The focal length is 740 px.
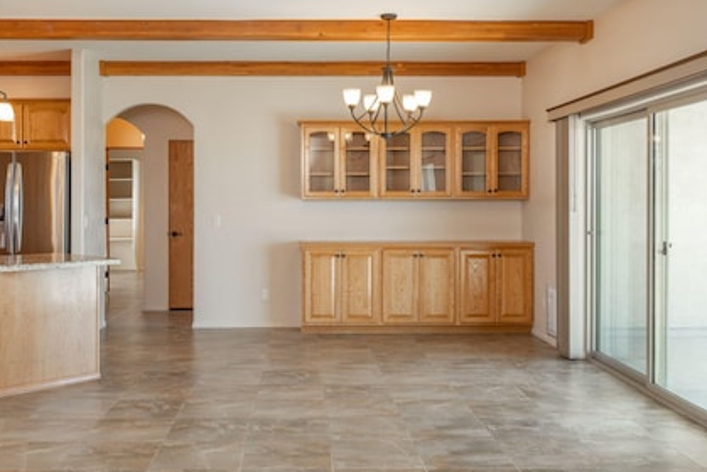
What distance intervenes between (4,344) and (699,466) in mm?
4222

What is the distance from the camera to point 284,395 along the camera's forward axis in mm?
5038

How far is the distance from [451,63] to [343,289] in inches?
101

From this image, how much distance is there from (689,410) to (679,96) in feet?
6.34

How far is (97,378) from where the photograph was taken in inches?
214

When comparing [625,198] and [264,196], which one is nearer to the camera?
[625,198]

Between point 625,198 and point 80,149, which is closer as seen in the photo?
point 625,198

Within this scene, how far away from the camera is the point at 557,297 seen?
6631 mm

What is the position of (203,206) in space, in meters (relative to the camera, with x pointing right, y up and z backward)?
(-1.57, 0.31, -7.58)

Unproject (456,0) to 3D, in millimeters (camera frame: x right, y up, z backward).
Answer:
(735, 1685, -5226)

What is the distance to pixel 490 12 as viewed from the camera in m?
5.61

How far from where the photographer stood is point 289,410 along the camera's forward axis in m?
4.68

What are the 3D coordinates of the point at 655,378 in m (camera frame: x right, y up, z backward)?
(2.02, -0.95, -5.12)

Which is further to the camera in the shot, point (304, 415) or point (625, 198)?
point (625, 198)

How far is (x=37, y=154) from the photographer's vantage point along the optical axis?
266 inches

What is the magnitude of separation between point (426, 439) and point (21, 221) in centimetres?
460

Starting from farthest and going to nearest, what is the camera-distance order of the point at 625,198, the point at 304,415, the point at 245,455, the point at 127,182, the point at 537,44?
the point at 127,182 → the point at 537,44 → the point at 625,198 → the point at 304,415 → the point at 245,455

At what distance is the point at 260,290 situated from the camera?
25.1 feet

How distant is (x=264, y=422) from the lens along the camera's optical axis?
14.5 feet

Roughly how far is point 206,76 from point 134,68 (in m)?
0.73

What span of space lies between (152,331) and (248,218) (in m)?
1.50

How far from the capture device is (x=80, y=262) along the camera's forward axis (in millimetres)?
5237

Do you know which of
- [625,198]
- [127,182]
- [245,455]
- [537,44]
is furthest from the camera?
[127,182]
